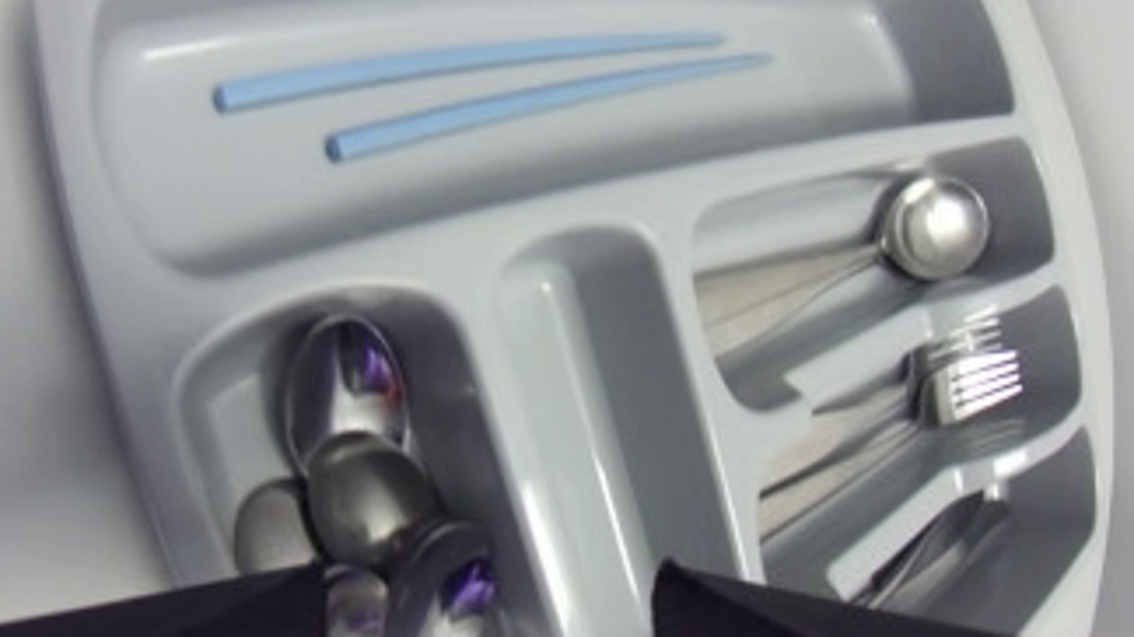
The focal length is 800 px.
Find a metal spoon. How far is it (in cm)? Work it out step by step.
Position in the image: (341, 379)
Edge pixels: (284, 407), (400, 368)
Span in pixels = sqrt((400 - 284)^2 + (407 - 368)^2) = 122 px
Actual span: about 2.7 cm
Depth = focal length * actual span / span in pixels = 800 * 2.7 / 122 = 17.7 cm
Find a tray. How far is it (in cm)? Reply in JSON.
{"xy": [449, 106], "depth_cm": 20.3}
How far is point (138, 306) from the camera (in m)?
0.135
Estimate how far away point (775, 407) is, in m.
0.195
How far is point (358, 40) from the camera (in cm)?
19.2
